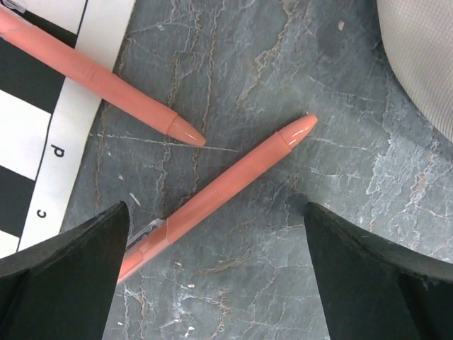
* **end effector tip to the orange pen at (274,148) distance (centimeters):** 4
